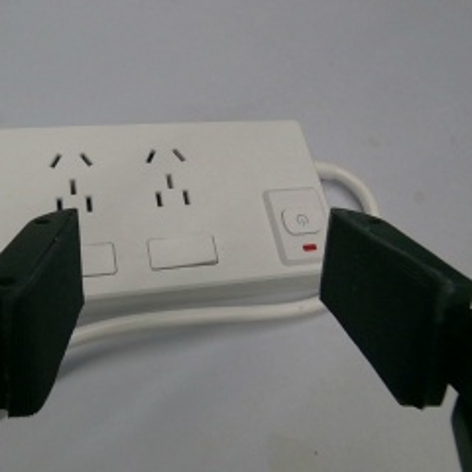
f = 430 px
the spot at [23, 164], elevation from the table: 2.2 cm
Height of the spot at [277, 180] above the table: 2.4 cm
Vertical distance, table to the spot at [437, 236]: 0.0 cm
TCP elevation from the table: 9.0 cm
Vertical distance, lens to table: 19.0 cm
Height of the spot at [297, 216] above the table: 2.6 cm
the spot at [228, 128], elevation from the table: 2.4 cm
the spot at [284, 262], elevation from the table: 2.5 cm
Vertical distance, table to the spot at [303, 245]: 2.6 cm
